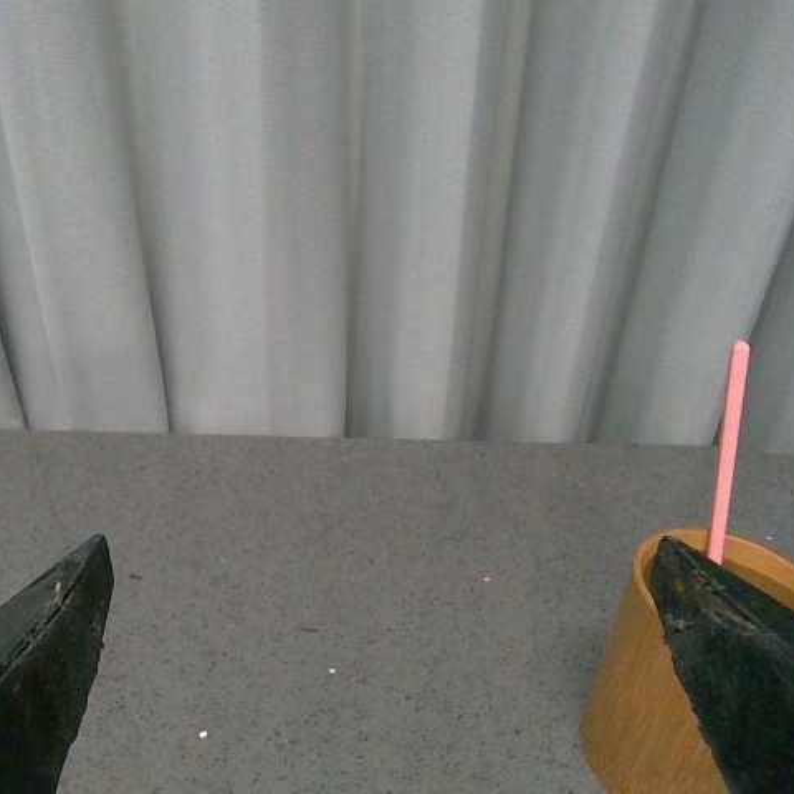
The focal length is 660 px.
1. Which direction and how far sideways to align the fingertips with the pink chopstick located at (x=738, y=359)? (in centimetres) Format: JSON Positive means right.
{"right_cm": 19.7}
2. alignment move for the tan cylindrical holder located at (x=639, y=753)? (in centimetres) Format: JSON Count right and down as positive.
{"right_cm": 15.0, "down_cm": 23.7}
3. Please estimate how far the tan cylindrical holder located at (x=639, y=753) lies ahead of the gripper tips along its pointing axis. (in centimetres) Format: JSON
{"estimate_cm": 11.5}
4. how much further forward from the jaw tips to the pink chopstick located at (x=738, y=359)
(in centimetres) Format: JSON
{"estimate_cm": 21.1}
